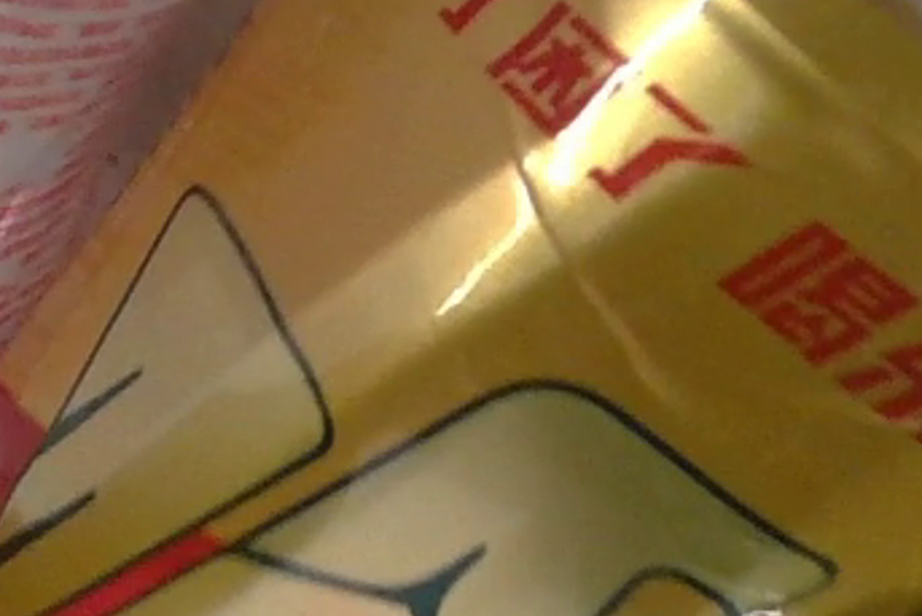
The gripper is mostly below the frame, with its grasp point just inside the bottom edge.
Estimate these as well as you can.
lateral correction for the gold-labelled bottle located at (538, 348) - Right.
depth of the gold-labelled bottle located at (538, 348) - 0.069 m.
